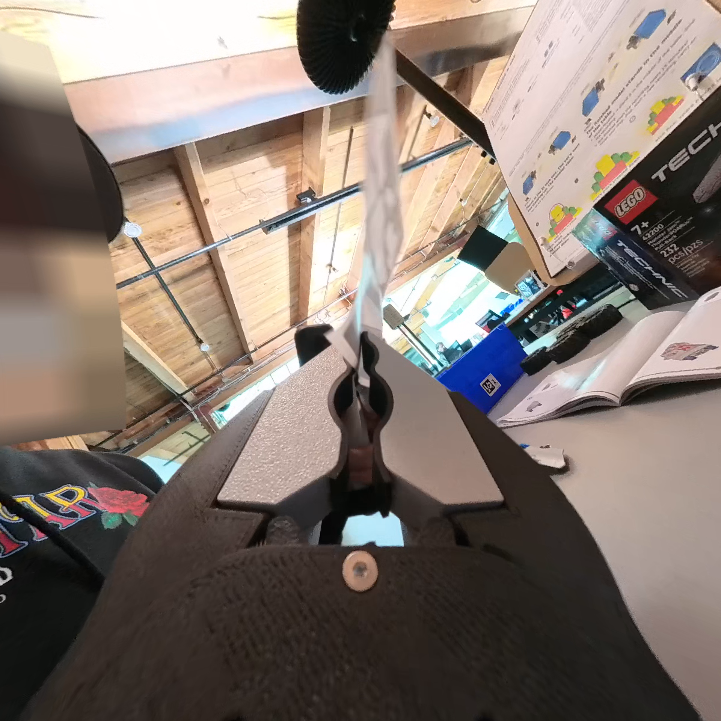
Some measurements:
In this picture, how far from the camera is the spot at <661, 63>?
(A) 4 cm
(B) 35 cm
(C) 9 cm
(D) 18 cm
(B) 35 cm
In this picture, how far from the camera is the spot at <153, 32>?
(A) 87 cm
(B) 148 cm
(B) 148 cm
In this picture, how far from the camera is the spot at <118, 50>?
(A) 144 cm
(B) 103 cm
(A) 144 cm
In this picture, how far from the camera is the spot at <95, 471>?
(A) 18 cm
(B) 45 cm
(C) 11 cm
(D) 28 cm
(D) 28 cm
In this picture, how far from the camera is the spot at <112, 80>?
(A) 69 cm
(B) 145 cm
(B) 145 cm
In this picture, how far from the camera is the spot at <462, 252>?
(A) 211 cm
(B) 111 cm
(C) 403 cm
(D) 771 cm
(A) 211 cm
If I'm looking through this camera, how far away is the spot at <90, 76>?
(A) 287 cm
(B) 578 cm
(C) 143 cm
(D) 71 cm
(C) 143 cm
